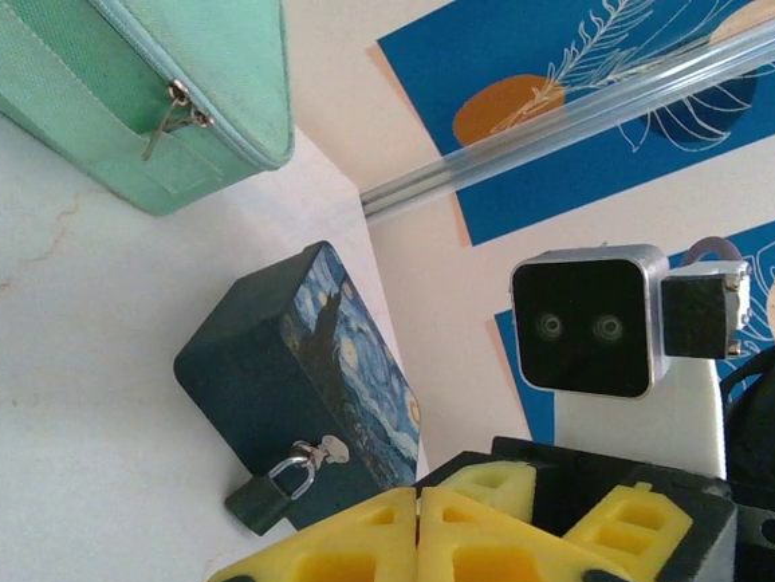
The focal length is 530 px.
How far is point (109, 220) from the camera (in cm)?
28.9
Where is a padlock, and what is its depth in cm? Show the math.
Pixel: (258, 503)
Endpoints: (241, 521), (307, 454)
Apparent span = sqrt((307 - 241)^2 + (521 - 454)^2) = 94 px
Actual span: about 5.2 cm
Depth = focal length * actual span / apparent span = 530 * 5.2 / 94 = 29.3 cm
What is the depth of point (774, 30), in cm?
67.7
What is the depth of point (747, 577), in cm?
13.6
